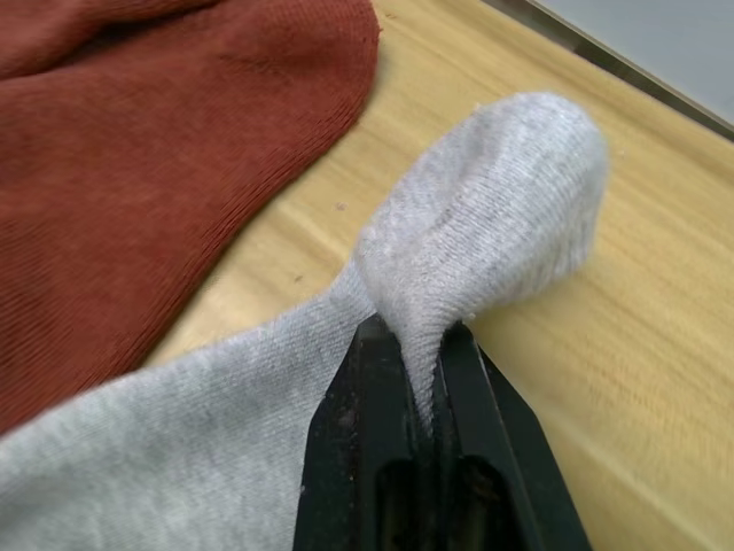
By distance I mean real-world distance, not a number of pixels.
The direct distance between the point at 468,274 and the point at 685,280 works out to 10 cm.
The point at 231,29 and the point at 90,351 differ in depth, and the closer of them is the point at 90,351.
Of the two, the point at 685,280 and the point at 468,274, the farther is the point at 685,280.
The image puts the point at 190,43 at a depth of 14 cm.
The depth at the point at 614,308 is 13 cm.
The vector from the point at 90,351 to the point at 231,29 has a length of 10 cm.
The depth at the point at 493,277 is 7 cm.
